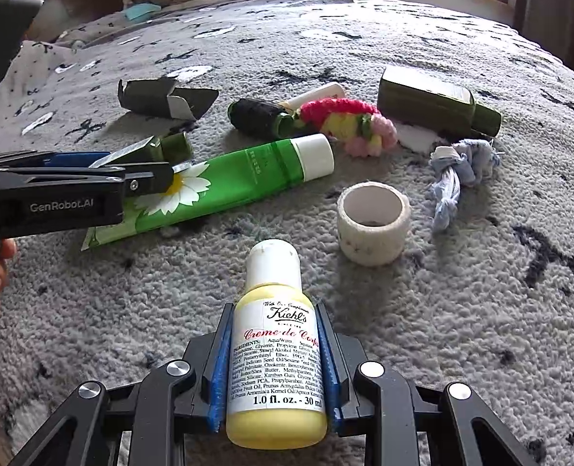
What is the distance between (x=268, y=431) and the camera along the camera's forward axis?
0.216 feet

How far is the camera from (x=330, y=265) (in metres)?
0.14

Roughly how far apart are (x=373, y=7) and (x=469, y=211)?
0.79 m

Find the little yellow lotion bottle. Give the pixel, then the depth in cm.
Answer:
(277,358), 8.1 cm

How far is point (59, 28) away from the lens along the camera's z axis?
0.84m

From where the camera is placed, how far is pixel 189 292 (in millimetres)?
136

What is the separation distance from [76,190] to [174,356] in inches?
3.17

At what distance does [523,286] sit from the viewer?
4.56 inches

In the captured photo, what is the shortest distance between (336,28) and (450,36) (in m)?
0.22

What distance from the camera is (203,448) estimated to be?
0.284ft

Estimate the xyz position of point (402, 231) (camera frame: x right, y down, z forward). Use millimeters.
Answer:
(50, -1, 122)

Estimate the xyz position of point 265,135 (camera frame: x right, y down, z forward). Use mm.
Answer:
(-15, -70, 205)

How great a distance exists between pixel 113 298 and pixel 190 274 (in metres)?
0.05

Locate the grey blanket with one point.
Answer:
[490, 333]

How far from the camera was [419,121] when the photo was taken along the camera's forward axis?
20.8 cm

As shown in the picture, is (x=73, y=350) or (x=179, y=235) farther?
(x=179, y=235)

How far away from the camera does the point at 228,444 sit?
88 millimetres

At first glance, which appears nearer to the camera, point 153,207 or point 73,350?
point 73,350

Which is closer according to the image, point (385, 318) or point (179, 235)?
point (385, 318)
